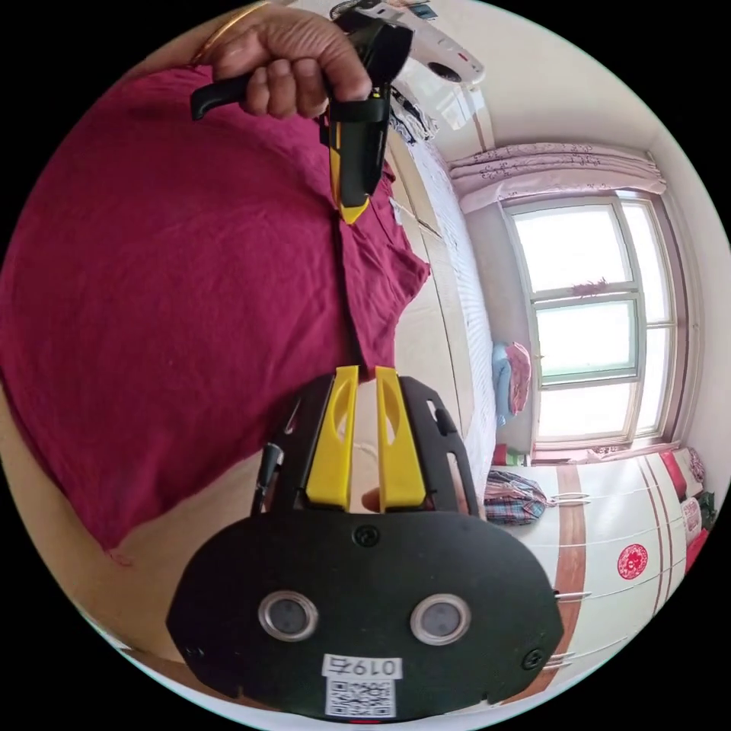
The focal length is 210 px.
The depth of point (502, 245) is 210 cm.
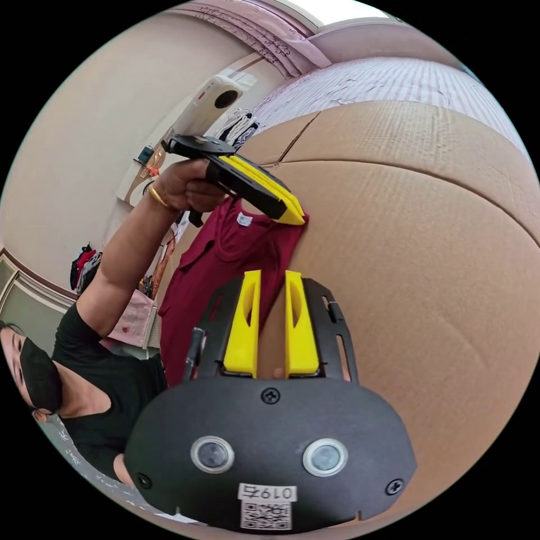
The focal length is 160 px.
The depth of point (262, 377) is 23 cm.
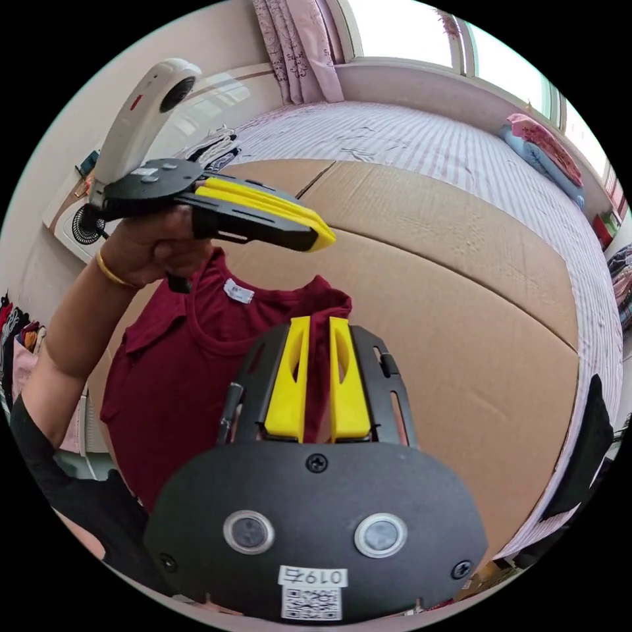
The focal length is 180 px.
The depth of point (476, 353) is 23 cm.
